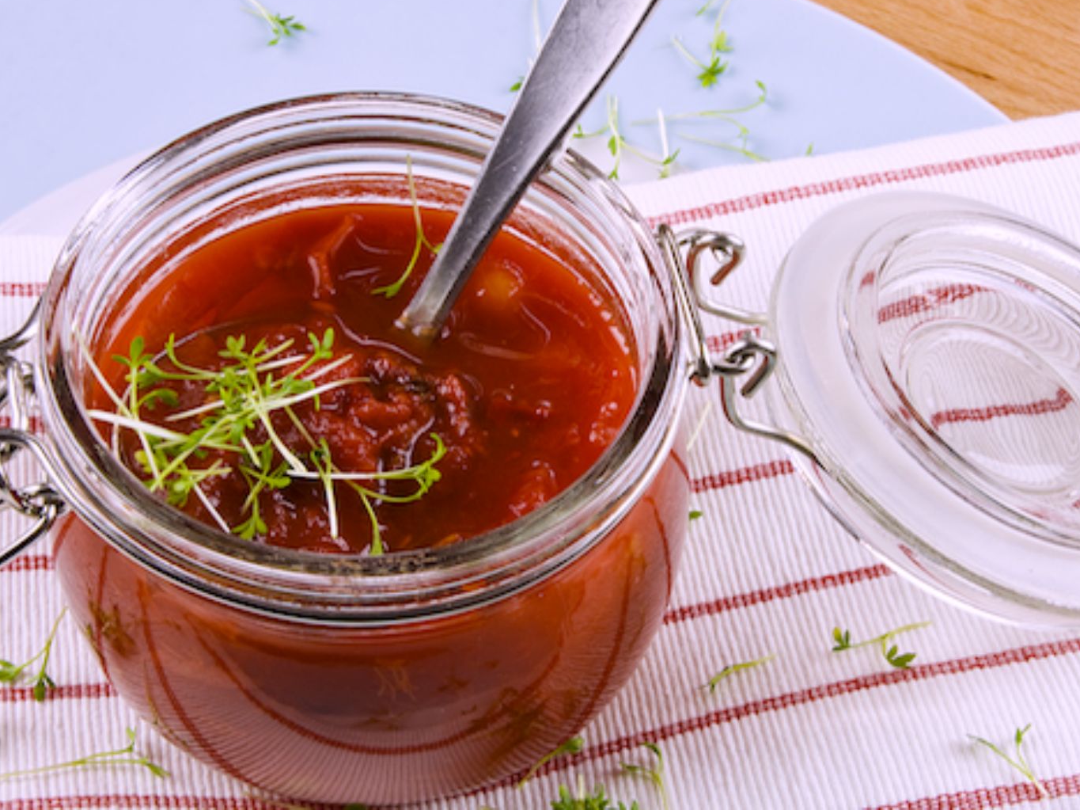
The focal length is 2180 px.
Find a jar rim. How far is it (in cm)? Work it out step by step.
Location: (349, 573)
Opposite edges: (40, 355), (673, 421)
Size in pixels = √((673 - 40)² + (421 - 355)²) = 636 px
Actual size ≈ 9.0 cm
Distance = focal length × actual size / size in pixels = 2180 × 9.0 / 636 = 30.8 cm
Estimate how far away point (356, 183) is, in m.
0.360
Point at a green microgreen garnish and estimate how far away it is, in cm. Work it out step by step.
Location: (246, 427)
Opposite edges: (94, 374), (439, 476)
Size in pixels = √((439 - 94)² + (476 - 374)²) = 360 px
Actual size ≈ 5.2 cm
Distance = focal length × actual size / size in pixels = 2180 × 5.2 / 360 = 31.5 cm
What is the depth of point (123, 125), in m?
0.427
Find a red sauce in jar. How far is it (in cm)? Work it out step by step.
Location: (396, 386)
Opposite edges: (104, 348), (631, 401)
Size in pixels = √((631 - 104)² + (401 - 348)²) = 530 px
Actual size ≈ 8.1 cm
Distance = focal length × actual size / size in pixels = 2180 × 8.1 / 530 = 33.3 cm
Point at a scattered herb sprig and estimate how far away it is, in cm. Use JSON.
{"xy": [93, 761], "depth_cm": 35.9}
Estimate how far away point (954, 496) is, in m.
0.350
